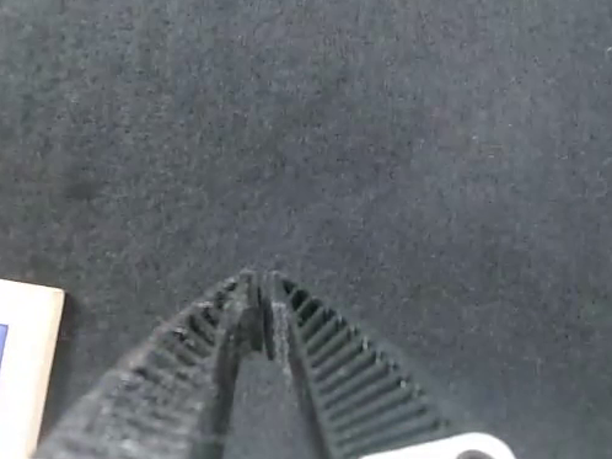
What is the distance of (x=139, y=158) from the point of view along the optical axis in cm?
16.1

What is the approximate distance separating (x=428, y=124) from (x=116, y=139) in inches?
3.61

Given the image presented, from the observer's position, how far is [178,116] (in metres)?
0.16

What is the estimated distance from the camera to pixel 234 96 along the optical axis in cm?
16.3

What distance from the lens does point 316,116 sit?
164 millimetres

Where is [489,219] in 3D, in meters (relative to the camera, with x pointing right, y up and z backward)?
(0.054, 0.003, -0.165)

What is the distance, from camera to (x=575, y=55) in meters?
0.17

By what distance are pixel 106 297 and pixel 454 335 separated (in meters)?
0.10

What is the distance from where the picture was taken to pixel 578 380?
163 mm

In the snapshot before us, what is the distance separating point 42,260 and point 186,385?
0.09 meters

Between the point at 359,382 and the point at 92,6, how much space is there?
0.440ft

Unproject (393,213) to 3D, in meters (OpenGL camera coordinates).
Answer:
(0.026, 0.005, -0.164)

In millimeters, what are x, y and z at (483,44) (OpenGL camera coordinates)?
(54, 56, -168)

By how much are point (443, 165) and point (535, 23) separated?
0.173 feet

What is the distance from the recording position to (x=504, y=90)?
0.550 ft

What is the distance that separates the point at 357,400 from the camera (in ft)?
0.30

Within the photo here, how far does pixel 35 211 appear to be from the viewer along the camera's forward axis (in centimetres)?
15.9

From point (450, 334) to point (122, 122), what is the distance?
113mm
